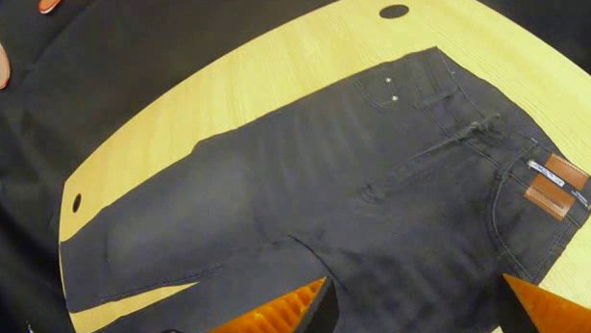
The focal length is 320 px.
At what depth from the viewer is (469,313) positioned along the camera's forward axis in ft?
0.606

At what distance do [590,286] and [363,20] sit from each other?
0.542m

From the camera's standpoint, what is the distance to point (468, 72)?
0.318m

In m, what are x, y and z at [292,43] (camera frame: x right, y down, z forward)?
(-0.019, -0.245, 0.517)

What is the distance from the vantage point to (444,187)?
0.809 feet

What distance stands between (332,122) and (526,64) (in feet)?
0.897

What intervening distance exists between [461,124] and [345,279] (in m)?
0.208

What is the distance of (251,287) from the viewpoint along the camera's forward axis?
0.926 ft

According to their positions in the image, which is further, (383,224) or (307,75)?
(307,75)

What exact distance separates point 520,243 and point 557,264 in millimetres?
46

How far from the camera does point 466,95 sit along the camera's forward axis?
29.6 cm

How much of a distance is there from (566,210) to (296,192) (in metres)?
0.261

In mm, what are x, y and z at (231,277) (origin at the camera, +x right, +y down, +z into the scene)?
(-76, 128, 300)

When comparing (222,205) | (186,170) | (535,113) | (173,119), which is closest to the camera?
(535,113)

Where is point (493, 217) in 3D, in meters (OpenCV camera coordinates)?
(0.158, 0.051, 0.210)

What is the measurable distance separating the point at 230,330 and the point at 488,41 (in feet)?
1.547

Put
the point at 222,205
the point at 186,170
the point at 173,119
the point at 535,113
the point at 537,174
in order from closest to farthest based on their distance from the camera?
the point at 537,174 < the point at 535,113 < the point at 222,205 < the point at 186,170 < the point at 173,119

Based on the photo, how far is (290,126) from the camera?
1.262 ft

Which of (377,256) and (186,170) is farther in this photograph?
(186,170)

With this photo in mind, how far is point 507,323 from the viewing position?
3.86 inches

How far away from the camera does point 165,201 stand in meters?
0.403

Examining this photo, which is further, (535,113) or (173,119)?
(173,119)

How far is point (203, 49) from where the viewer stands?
0.569 m
